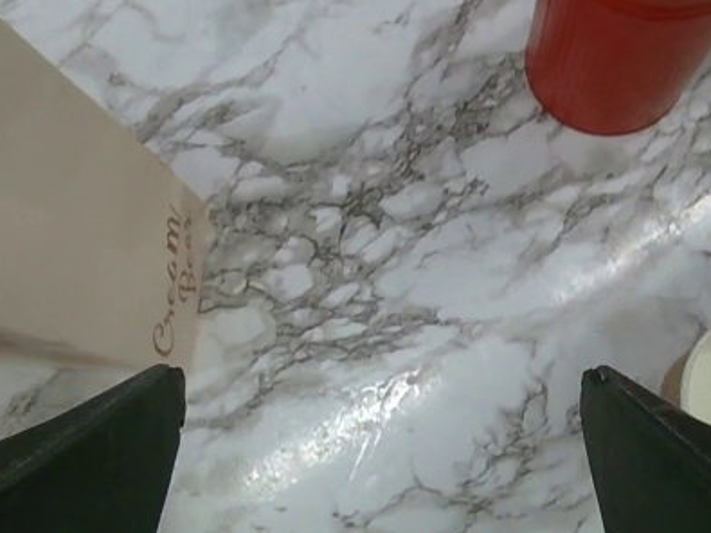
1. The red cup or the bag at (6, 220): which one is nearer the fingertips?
bag
